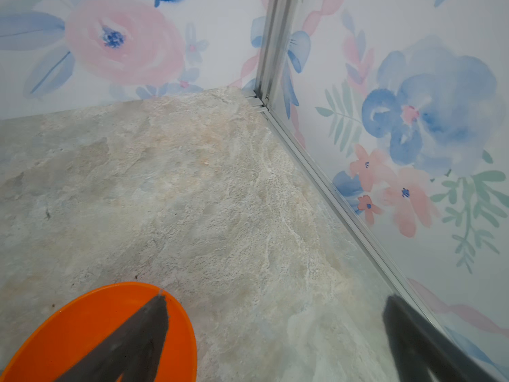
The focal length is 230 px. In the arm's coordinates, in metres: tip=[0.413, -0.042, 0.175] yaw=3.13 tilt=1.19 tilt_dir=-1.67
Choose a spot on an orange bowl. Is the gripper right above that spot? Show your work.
Orange bowl: pixel (79, 326)
Spot straight below the gripper: (240, 354)
Gap right in the image ≈ -0.124 m
Gap up in the image ≈ 0.008 m
Image right, in the arm's axes = (cos(yaw), sin(yaw)) = (cos(3.13), sin(3.13)) = (-1.000, 0.012)
Image up, in the arm's axes = (-sin(yaw), cos(yaw)) = (-0.012, -1.000)
Move = gap right * image right + gap up * image up = -0.124 * (-1.000, 0.012) + 0.008 * (-0.012, -1.000) = (0.124, -0.009) m
New position = tip + move = (0.413, -0.042) + (0.124, -0.009) = (0.537, -0.051) m
Distance to move = sqrt(0.124^2 + (-0.009)^2) = 0.124 m
Lined up (within 0.02 m)? 0.124 >= 0.02, so no
